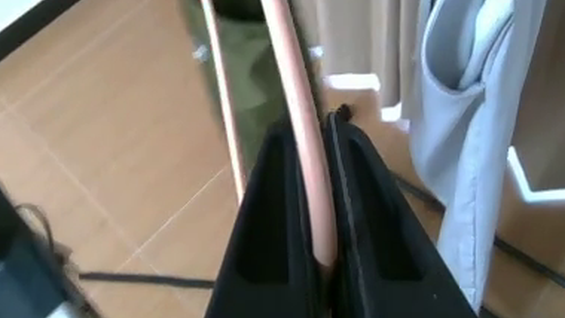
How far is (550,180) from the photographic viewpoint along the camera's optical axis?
1165 millimetres

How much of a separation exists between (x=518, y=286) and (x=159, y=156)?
0.992 m

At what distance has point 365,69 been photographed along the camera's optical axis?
1.274 meters

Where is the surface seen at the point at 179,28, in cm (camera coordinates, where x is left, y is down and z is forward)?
(35.3, -44.6, 163.9)

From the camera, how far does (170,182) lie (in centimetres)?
137.1

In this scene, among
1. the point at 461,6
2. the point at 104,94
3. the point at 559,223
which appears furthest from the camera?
the point at 104,94

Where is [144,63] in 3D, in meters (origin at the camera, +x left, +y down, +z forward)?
(0.460, -0.321, 1.603)

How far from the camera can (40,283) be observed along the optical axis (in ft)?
1.458

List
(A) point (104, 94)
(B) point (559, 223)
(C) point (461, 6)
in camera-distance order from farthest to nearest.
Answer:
(A) point (104, 94) > (B) point (559, 223) > (C) point (461, 6)

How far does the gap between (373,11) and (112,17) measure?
1.082 m

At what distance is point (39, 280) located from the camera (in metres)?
0.445

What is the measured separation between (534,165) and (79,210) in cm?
123.0

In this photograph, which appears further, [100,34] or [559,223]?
[100,34]

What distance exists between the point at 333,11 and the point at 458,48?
74.2cm

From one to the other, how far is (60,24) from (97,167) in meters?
0.696

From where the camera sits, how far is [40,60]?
1.741m

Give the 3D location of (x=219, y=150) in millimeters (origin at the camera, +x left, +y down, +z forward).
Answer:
(181, -24, 1387)

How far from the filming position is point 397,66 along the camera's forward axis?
1186mm

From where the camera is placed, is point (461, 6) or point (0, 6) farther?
point (0, 6)

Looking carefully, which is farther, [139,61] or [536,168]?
[139,61]

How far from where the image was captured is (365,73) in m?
1.294

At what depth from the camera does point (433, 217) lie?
3.812ft

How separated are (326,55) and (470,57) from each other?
0.880m
